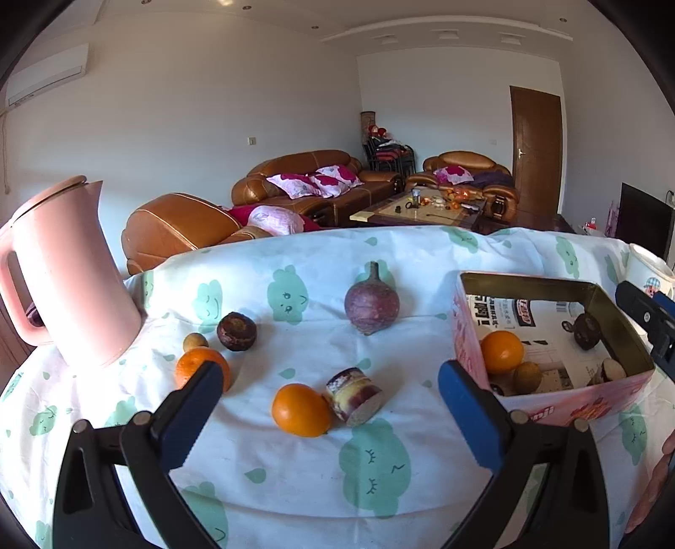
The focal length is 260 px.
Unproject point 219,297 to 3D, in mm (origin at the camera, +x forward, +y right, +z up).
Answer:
(274, -125, -10)

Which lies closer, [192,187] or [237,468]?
[237,468]

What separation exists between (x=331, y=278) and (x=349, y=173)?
3.029 m

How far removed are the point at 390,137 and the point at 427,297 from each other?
14.834ft

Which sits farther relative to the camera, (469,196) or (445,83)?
(445,83)

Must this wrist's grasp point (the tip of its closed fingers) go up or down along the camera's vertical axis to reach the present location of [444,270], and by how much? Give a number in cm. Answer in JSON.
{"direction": "up", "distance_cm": 5.4}

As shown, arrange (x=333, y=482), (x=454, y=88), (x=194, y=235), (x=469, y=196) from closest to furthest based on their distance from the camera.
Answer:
(x=333, y=482) < (x=194, y=235) < (x=469, y=196) < (x=454, y=88)

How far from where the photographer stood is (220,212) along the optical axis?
3.547 feet

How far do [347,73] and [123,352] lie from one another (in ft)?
15.820

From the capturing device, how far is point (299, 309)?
0.880ft

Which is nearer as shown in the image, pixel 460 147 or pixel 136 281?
pixel 136 281

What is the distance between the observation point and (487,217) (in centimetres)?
272.3

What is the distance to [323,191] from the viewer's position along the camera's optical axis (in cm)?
241.3

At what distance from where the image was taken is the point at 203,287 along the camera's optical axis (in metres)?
0.276

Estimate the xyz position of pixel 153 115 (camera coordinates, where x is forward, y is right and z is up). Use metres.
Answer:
(1.443, -1.513, 1.492)

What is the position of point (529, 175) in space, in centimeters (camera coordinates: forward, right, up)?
(289.7, 317.9, 180.6)

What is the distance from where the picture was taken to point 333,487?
12.0cm

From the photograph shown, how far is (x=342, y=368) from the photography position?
0.205 meters

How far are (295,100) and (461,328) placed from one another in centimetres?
351.3

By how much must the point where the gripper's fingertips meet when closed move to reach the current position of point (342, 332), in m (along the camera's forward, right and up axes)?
(0.111, 0.012, -0.006)

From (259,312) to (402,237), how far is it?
0.177 metres

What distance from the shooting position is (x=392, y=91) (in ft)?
11.056

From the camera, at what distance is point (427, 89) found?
3063 mm

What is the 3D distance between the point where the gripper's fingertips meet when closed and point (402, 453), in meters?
0.083

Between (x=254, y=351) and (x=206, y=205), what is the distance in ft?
3.564

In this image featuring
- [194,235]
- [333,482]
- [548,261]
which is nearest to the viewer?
[333,482]

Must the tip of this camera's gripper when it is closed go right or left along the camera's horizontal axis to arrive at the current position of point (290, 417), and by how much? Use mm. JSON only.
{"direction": "left", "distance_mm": 24}
